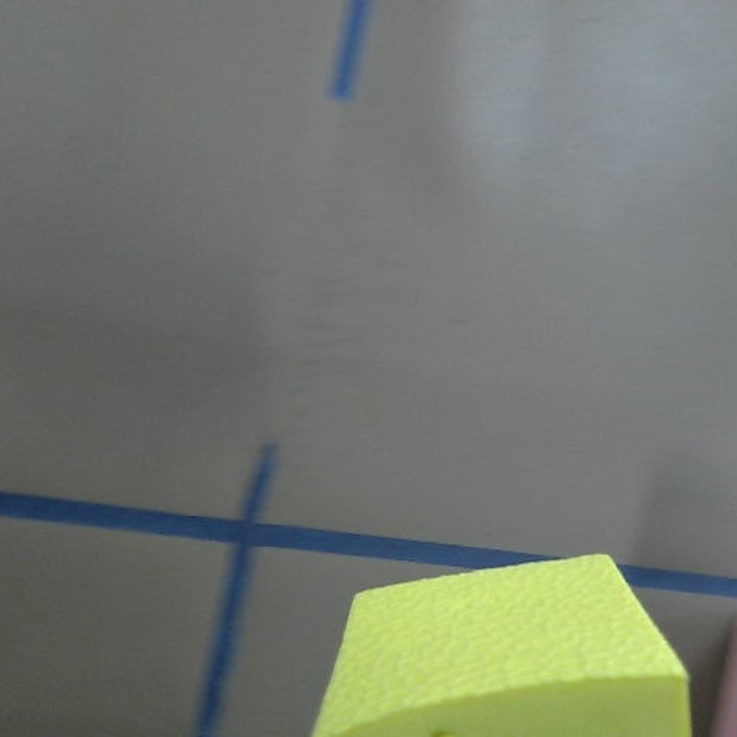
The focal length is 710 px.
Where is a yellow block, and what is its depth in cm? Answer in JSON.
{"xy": [535, 648], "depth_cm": 11.1}
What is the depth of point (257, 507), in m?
0.299
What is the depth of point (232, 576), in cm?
29.4
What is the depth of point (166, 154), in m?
0.305
